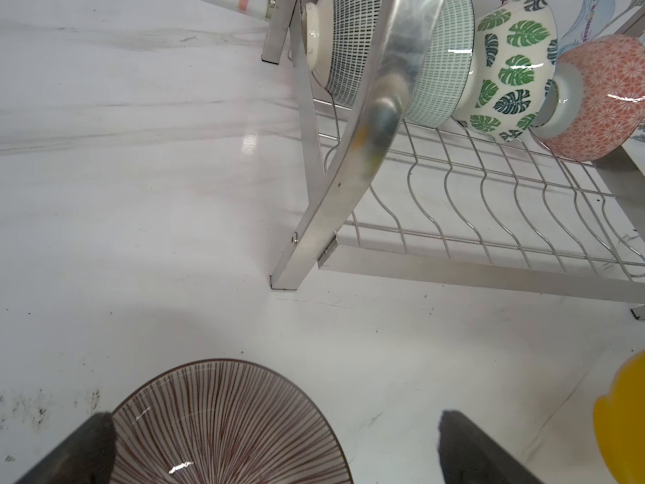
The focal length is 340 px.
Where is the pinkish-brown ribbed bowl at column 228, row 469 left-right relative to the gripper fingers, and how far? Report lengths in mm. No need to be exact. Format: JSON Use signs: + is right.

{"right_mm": -24}

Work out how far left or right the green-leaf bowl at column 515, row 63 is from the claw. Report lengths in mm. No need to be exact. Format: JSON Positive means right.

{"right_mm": 204}

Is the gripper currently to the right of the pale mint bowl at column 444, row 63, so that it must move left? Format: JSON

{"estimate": false}

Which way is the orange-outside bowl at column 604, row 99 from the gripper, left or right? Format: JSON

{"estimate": "right"}

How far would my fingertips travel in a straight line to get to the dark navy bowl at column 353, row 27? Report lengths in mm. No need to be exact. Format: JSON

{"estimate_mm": 264}

